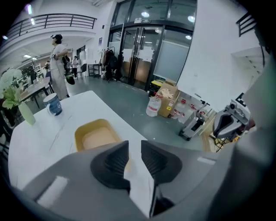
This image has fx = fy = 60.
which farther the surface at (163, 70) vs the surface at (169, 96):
the surface at (163, 70)
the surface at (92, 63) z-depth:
2.61m
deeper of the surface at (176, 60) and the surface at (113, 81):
the surface at (113, 81)
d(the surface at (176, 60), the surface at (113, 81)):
2.61m
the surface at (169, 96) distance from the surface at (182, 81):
0.78m
